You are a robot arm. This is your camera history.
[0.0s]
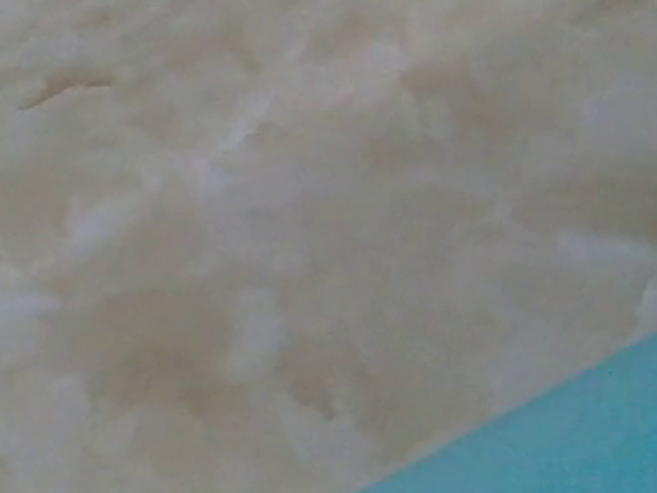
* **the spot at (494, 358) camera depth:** 21.9 cm
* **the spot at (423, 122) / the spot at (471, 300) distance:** 5.9 cm
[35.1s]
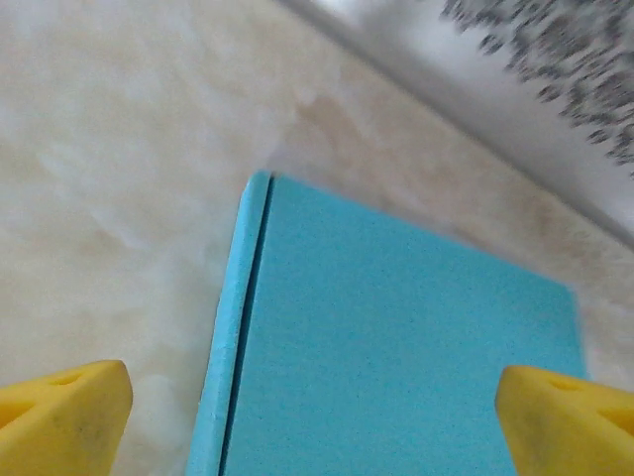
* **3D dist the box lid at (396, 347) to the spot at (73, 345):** 11.4 cm
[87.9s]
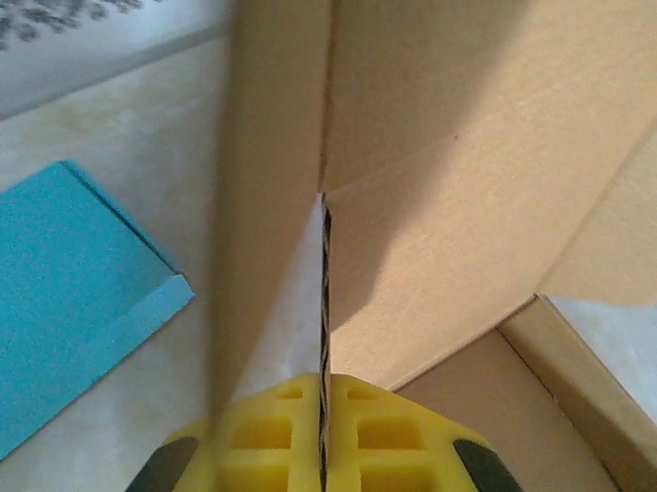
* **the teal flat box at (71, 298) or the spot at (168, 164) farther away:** The spot at (168, 164)
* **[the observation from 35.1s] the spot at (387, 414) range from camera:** 14.1 cm
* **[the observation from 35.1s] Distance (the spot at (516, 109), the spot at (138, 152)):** 26.3 cm
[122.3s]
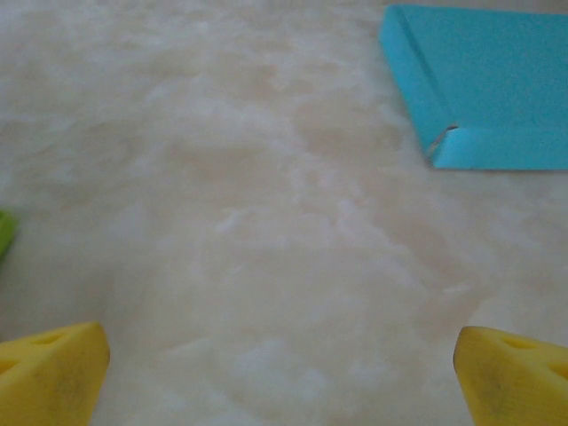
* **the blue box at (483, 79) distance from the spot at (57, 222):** 25.9 cm
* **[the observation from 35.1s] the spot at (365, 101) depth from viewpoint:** 23.4 cm
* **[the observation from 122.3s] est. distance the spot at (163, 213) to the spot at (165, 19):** 17.9 cm
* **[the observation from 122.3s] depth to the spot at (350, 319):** 15.8 cm
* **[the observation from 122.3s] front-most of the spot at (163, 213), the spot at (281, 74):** The spot at (163, 213)
